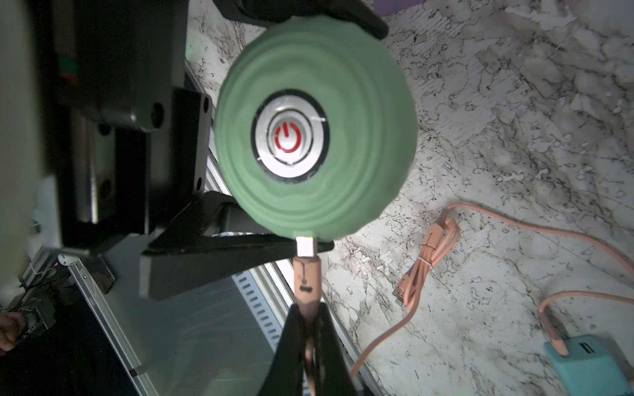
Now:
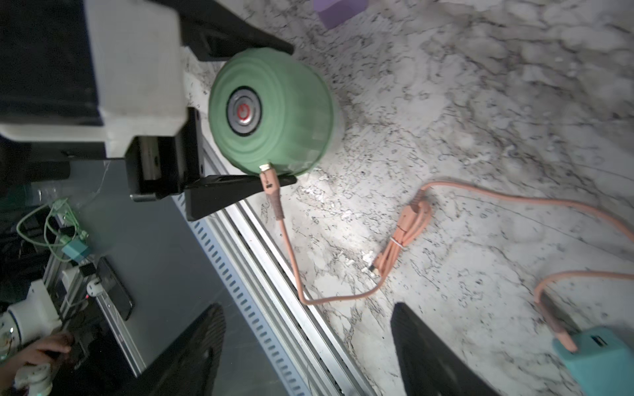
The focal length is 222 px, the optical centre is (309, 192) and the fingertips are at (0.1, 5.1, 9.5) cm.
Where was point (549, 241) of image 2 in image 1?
[560, 260]
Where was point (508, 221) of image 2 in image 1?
[527, 238]
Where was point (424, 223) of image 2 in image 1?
[451, 243]
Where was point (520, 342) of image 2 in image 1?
[515, 342]
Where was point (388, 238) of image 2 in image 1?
[409, 241]
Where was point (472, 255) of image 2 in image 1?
[487, 264]
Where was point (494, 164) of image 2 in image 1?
[525, 185]
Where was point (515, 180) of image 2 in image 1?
[542, 202]
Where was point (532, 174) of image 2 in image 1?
[559, 199]
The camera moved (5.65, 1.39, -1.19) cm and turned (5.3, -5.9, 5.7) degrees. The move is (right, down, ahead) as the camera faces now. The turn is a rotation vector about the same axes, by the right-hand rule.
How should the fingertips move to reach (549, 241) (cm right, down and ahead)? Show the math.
In image 1: (560, 260)
Lens distortion: small
Without the rotation = (560, 260) rotated by (-5.3, 5.9, -5.7) degrees = (637, 263)
Shift in x = 637 − 549 = 88 px
Pixels from centre = 637 − 309 = 328 px
Depth = (focal length × move right − pixels from centre × move ahead) / shift = (222 × 5.65 − 328 × (-1.19)) / 88 = (1254.3 − (-390.32)) / 88 = 1644.62 / 88 = 18.7 cm
Right of the camera ≈ 20.3 cm
Down from the camera ≈ 3.9 cm
Offset = (right, down, depth) − fingertips = (20.3, 3.9, 18.7) − (0.1, 5.1, 9.5) = (20.2, -1.2, 9.2) cm
Between the fingers? no
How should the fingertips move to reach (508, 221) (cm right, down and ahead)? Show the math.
In image 1: (527, 238)
Lens distortion: small
Without the rotation = (527, 238) rotated by (-5.3, 5.9, -5.7) degrees = (588, 240)
Shift in x = 588 − 508 = 80 px
Pixels from centre = 588 − 309 = 279 px
Depth = (focal length × move right − pixels from centre × move ahead) / shift = (222 × 5.65 − 279 × (-1.19)) / 80 = (1254.3 − (-332.01)) / 80 = 1586.31 / 80 = 19.8 cm
Right of the camera ≈ 17.9 cm
Down from the camera ≈ 2.5 cm
Offset = (right, down, depth) − fingertips = (17.9, 2.5, 19.8) − (0.1, 5.1, 9.5) = (17.8, -2.6, 10.3) cm
Between the fingers? no
